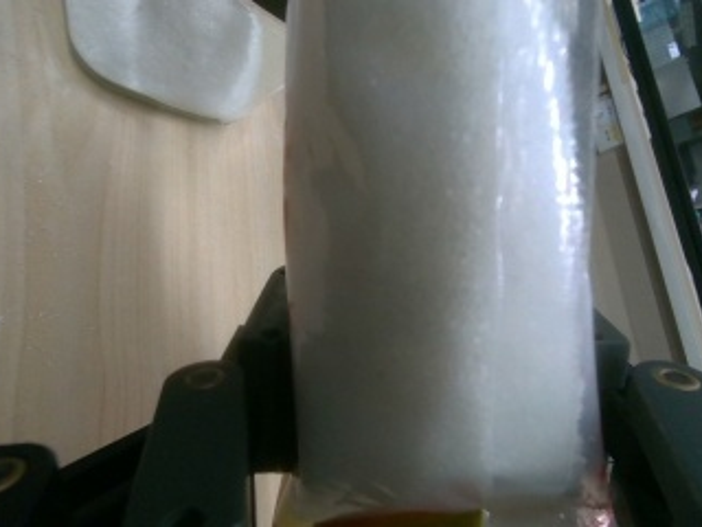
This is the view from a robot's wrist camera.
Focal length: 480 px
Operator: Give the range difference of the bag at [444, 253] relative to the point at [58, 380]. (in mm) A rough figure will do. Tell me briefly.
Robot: Approximately -80 mm.
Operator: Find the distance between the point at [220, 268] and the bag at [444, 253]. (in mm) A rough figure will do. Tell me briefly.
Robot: About 146 mm, straight-line.
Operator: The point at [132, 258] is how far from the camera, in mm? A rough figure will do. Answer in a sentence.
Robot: I'd say 162 mm.
